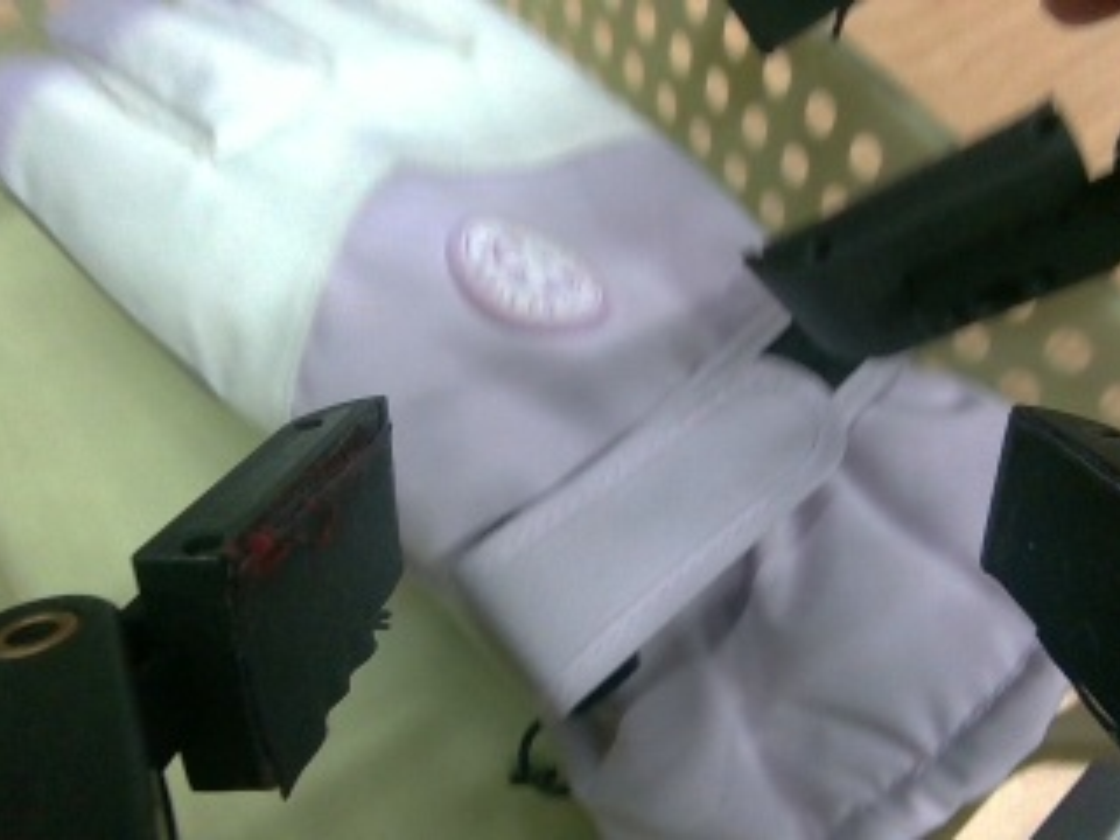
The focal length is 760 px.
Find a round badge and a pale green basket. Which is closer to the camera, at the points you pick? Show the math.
Round badge: pixel (526, 281), depth ≈ 13.2 cm
Pale green basket: pixel (57, 439), depth ≈ 18.0 cm
Comparison: 13.2 < 18.0
Closer to the camera: round badge
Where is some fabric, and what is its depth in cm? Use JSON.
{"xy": [456, 250], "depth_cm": 13.2}
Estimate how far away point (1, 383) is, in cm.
18.3
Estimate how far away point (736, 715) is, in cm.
11.9
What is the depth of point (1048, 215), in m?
0.09
